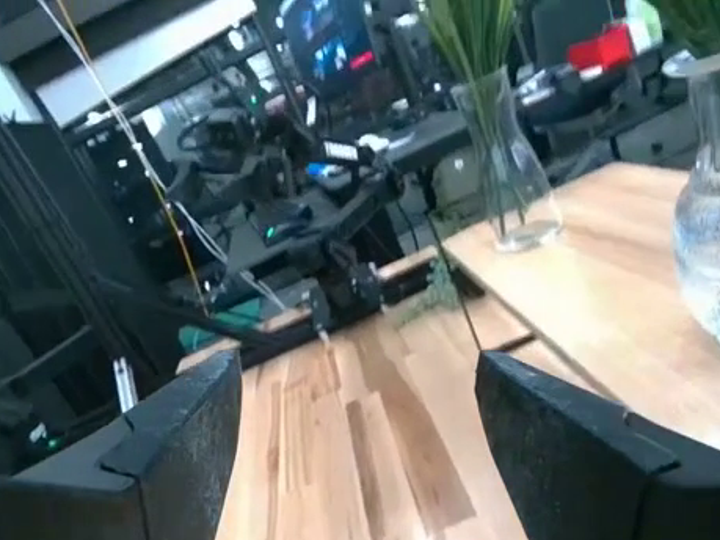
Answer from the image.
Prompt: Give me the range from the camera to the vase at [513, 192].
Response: 414 mm

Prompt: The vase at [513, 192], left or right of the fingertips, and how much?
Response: Right 148 mm

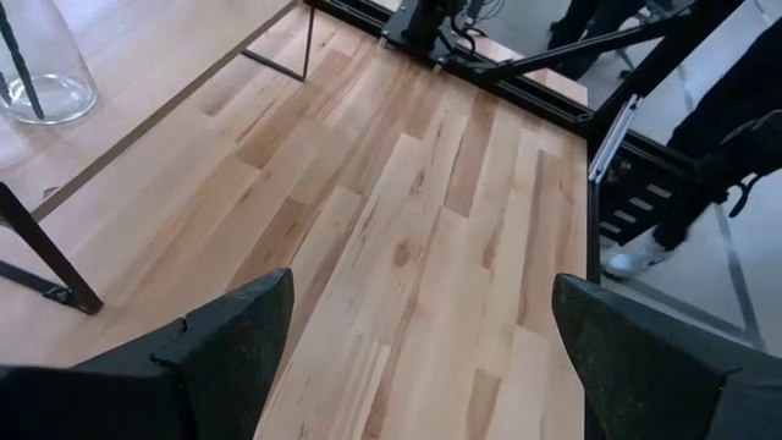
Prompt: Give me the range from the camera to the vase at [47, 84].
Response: 258 mm

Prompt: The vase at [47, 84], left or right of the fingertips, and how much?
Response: Left 239 mm

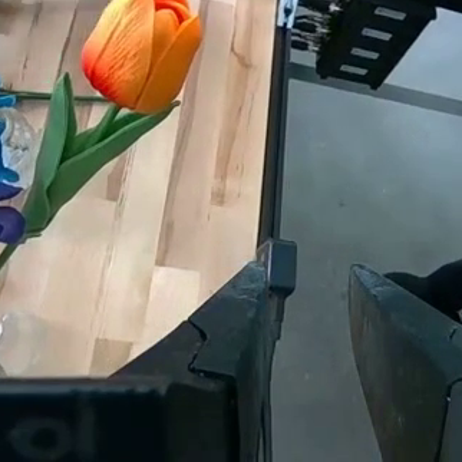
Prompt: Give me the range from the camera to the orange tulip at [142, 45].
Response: 146 mm

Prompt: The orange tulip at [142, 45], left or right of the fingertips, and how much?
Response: Left 51 mm

